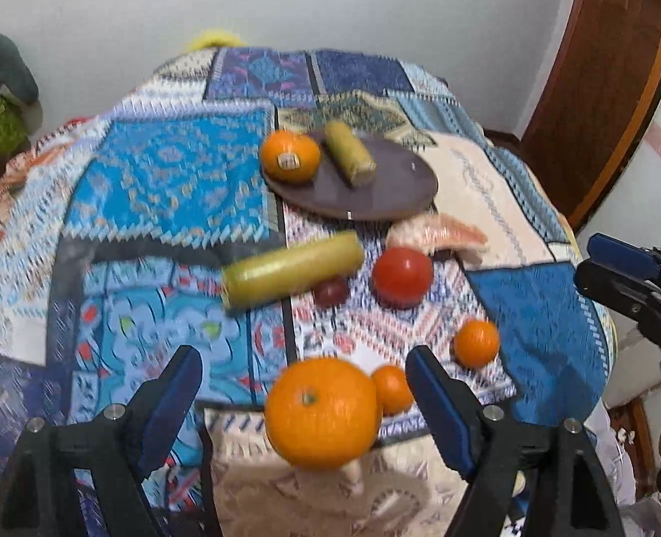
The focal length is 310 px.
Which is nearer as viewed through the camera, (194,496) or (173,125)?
(194,496)

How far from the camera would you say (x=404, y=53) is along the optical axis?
1254mm

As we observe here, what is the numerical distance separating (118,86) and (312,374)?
1.477 metres

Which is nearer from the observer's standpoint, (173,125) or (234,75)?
(173,125)

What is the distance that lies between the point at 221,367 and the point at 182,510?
10.3cm

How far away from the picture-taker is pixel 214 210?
27.8 centimetres

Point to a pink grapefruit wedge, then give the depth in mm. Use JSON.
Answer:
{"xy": [439, 238], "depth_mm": 270}

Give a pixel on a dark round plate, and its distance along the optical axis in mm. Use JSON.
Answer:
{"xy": [384, 191], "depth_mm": 321}

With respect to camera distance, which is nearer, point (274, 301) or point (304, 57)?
point (274, 301)

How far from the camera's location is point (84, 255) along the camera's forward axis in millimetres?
214

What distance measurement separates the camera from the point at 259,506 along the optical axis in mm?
134

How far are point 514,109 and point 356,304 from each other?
2.309 meters

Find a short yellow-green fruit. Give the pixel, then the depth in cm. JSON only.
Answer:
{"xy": [349, 152], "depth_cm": 31.2}

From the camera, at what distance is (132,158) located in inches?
10.52

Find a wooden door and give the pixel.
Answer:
(604, 96)

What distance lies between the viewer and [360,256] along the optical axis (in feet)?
0.779

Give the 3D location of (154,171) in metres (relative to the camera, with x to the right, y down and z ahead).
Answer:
(-0.182, -0.103, 0.272)

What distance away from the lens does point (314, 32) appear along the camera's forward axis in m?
1.071

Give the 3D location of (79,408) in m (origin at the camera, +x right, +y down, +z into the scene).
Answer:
(-0.192, 0.110, 0.160)

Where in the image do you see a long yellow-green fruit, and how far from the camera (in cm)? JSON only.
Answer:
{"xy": [292, 269], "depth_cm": 22.0}

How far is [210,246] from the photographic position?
254 mm

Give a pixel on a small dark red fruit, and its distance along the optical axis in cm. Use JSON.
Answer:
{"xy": [332, 291], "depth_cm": 23.1}

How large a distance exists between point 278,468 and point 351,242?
16.8 cm
